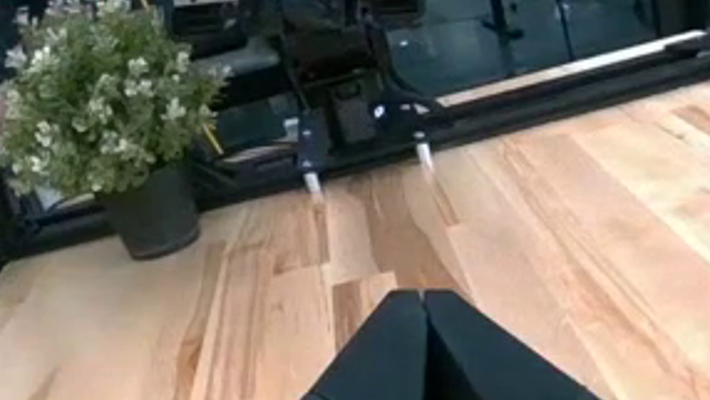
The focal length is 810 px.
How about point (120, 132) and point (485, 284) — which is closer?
point (485, 284)

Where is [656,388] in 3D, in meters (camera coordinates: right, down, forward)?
(0.137, 0.086, 0.367)

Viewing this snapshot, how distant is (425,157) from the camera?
72.3 cm

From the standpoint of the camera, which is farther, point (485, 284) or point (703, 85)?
point (703, 85)

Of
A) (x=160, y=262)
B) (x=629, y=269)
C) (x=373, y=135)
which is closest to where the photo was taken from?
(x=629, y=269)

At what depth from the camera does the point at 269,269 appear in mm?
593

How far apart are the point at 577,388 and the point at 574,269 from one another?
16.64 inches

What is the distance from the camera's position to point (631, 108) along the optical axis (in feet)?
2.33

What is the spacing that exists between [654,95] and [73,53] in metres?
0.51

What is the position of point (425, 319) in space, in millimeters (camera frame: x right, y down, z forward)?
(8, 14, 95)

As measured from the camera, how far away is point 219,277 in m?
0.60

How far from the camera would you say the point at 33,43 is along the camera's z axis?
23.95 inches

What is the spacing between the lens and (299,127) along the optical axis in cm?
77.1

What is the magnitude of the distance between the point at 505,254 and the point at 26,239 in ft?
1.51

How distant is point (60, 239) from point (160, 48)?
0.798 ft

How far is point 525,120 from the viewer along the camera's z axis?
743 mm

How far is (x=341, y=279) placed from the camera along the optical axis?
0.55 metres

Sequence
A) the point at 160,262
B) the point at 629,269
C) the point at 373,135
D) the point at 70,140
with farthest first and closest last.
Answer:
the point at 373,135 → the point at 160,262 → the point at 70,140 → the point at 629,269

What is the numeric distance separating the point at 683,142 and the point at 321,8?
0.961 feet

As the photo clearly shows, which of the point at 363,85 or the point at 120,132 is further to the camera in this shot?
the point at 363,85

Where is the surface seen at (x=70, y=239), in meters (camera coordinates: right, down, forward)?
(-0.266, 0.037, 0.751)

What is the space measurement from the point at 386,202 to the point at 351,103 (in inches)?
4.80

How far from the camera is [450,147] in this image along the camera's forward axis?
732 mm
